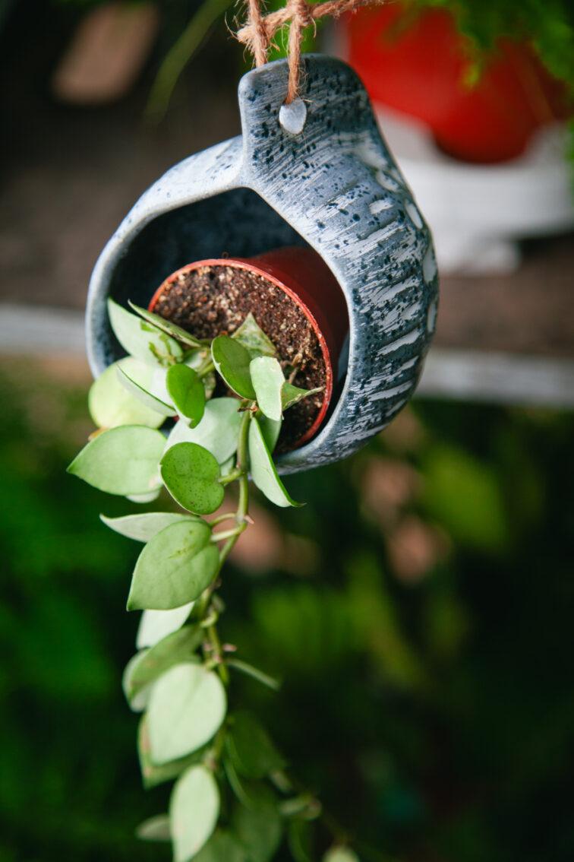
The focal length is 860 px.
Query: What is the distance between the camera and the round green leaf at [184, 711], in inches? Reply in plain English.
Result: The range from the camera to the round green leaf at [184, 711] is 15.0 in.
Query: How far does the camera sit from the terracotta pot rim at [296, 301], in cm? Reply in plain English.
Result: From where the picture was taken, the terracotta pot rim at [296, 301] is about 33.1 cm away.
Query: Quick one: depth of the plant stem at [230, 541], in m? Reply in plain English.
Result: Along the camera's viewing axis, the plant stem at [230, 541] is 0.356 m out.
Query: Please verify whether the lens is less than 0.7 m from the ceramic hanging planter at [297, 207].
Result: yes
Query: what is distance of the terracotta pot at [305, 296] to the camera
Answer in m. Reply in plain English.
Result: Looking through the camera, the terracotta pot at [305, 296] is about 0.332 m away.
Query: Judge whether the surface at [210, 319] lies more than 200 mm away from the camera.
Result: yes
